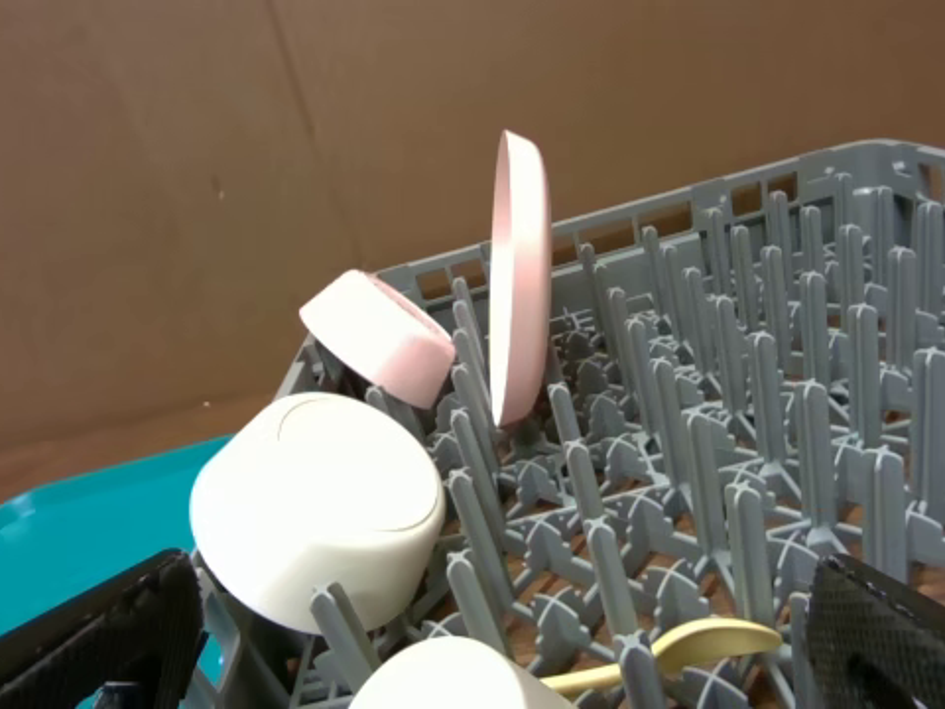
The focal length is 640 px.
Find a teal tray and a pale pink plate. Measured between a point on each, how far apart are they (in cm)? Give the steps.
Teal tray: at (89, 522), depth ≈ 51.5 cm
Pale pink plate: at (522, 213), depth ≈ 33.3 cm
Difference in the image plane ≈ 40.5 cm
Depth difference = 51.5 - 33.3 = 18.2 cm
Distance = √(difference in the image plane² + depth difference²) = √(40.5² + 18.2²) = 44.4 cm
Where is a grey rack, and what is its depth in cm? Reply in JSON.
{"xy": [855, 400], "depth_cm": 35.3}
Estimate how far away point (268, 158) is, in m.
0.561
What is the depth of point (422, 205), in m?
0.579
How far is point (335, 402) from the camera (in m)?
0.324
